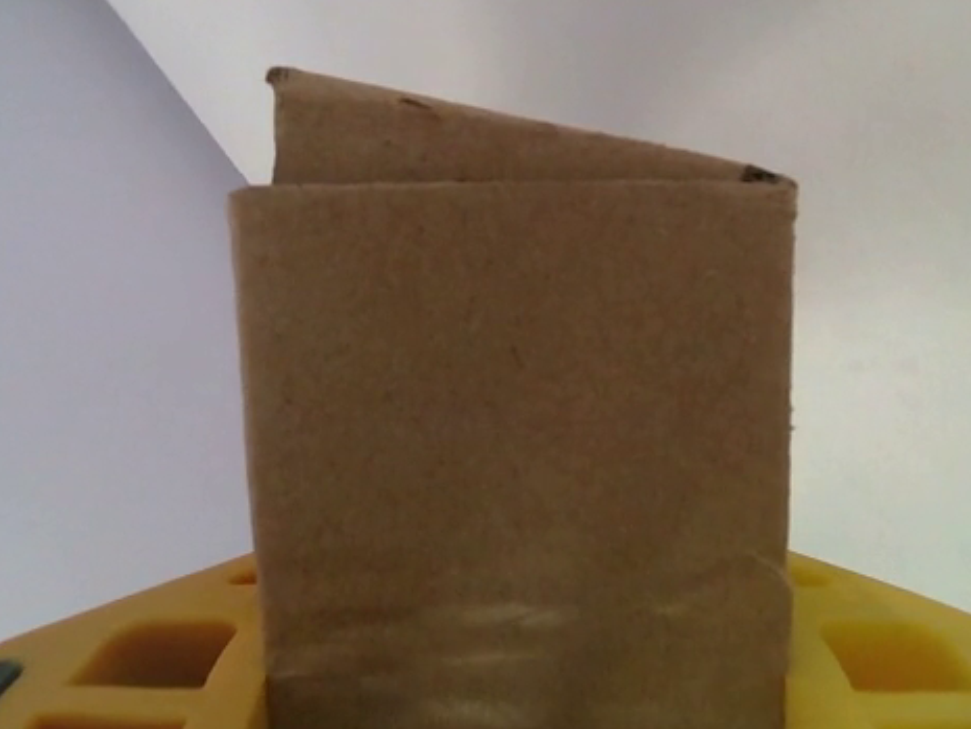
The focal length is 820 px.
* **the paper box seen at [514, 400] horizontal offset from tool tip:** left by 0.2 cm
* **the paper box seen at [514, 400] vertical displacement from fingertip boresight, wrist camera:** up by 3.8 cm
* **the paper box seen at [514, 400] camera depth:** 6.0 cm
